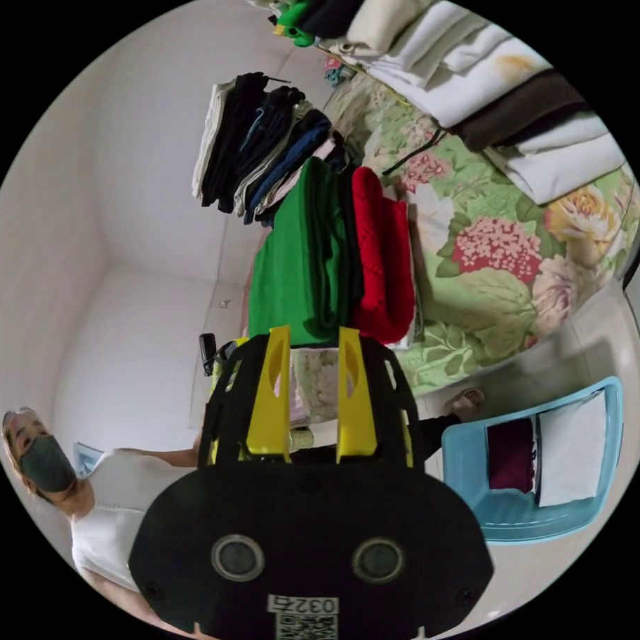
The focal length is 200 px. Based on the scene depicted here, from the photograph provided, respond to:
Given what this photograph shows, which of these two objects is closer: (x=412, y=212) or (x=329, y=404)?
(x=412, y=212)

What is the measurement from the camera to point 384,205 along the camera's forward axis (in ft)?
0.63

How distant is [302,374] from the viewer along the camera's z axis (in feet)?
1.31

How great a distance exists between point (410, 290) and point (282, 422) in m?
0.15

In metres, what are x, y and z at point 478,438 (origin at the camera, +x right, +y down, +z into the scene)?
(0.469, 0.341, 0.407)

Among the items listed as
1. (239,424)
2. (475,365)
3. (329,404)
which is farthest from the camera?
(329,404)

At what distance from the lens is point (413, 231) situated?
197 millimetres

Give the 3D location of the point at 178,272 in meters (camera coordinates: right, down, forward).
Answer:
(-1.579, -0.546, 1.856)

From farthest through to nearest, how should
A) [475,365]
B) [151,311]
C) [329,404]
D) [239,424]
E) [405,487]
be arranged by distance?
1. [151,311]
2. [329,404]
3. [475,365]
4. [239,424]
5. [405,487]

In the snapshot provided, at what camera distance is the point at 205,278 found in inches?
78.47

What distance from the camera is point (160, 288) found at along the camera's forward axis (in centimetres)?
172.0

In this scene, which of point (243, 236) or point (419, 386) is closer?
point (419, 386)

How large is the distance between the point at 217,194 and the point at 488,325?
564mm

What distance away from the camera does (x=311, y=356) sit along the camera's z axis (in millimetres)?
369

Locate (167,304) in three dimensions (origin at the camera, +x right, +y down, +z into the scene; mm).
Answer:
(-1573, -178, 1686)

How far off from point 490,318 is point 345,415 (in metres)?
0.16

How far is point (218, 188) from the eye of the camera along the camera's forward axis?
37.7cm

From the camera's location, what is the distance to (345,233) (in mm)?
173

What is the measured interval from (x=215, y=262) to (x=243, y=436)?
7.055 ft

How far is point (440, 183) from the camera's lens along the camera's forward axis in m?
0.16

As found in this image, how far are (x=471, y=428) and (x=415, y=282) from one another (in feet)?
1.67

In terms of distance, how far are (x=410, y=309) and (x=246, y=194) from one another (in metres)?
0.47

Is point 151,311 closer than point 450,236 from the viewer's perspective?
No
